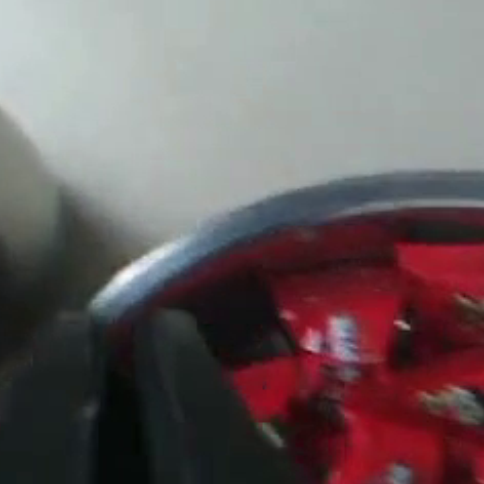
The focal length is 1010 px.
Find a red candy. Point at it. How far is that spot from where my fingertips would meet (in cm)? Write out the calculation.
Where the fingertips would meet: pixel (123, 386), depth ≈ 12.0 cm
Red candy: pixel (470, 292), depth ≈ 20.9 cm
Forward = object depth - fingertip depth = 20.9 - 12.0 = 8.9 cm
Right of the fingertips ≈ 7.1 cm
Down from the fingertips ≈ 0.4 cm
Straight-line distance = √(forward² + right² + down²) = √(8.9² + 7.1² + 0.4²) = 11.4 cm
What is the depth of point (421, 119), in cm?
25.4
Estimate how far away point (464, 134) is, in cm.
25.0
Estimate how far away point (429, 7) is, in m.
0.263
